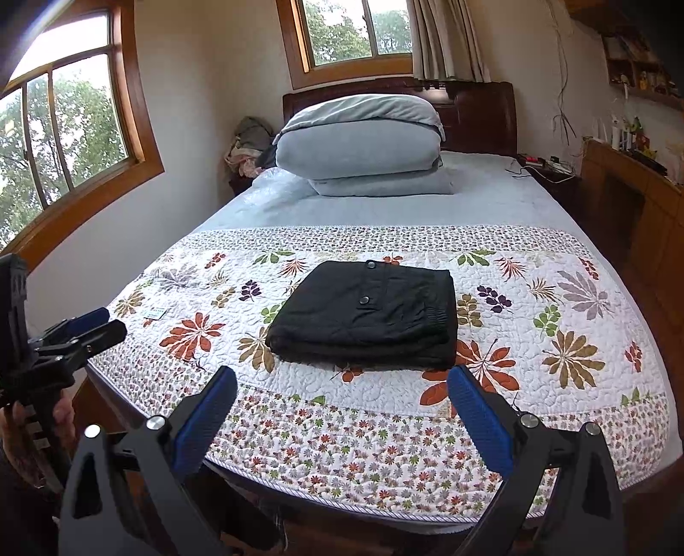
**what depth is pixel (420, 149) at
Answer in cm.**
90.0

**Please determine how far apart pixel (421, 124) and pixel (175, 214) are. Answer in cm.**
164.4

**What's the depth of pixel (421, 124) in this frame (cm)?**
89.9

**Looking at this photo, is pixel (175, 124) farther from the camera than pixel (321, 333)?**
yes

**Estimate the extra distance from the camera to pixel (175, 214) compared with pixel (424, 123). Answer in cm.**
64.4

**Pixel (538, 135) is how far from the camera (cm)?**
134.6

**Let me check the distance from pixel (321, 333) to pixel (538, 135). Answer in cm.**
222.7

